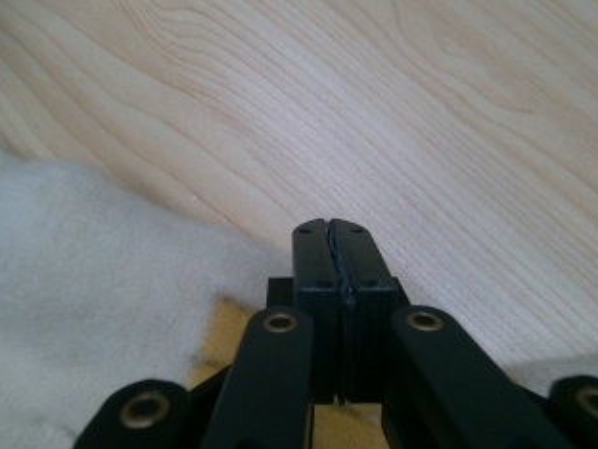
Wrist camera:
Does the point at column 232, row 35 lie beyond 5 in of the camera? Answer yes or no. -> Yes
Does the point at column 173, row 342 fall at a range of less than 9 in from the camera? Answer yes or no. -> Yes
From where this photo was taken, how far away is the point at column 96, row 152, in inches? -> 6.3 in
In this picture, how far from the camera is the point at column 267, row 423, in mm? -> 49 mm
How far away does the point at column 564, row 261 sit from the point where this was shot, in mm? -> 142 mm
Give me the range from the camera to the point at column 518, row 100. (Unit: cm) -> 16.6 cm
